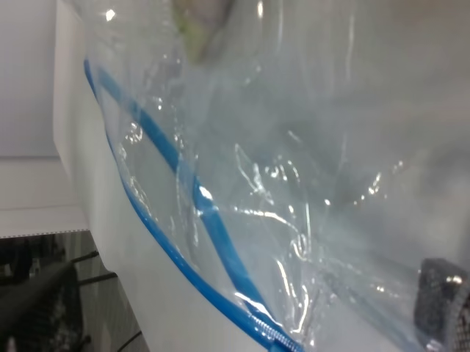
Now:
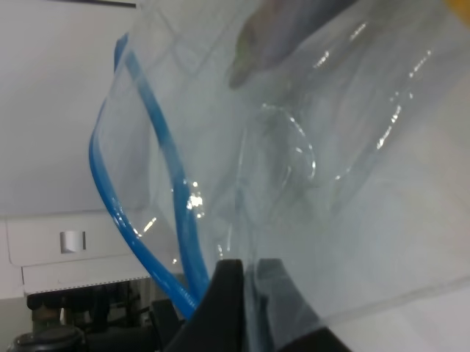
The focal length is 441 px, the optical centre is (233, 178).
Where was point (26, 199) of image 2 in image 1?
out of view
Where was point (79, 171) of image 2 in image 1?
out of view
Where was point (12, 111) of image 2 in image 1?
out of view
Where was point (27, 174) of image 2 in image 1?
out of view
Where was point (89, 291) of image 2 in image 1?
[10, 244]
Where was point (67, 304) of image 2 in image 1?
out of view
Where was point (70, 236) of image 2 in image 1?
out of view
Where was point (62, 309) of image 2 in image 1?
out of view
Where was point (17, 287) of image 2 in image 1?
out of view
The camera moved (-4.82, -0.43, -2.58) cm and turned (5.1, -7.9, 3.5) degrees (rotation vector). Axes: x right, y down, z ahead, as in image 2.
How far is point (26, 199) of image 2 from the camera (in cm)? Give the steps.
Same point in image 1: out of view, so can't triangulate
Estimated depth ≈ 88.8 cm
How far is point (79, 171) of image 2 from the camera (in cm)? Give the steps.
Same point in image 1: out of view, so can't triangulate
Estimated depth ≈ 88.8 cm
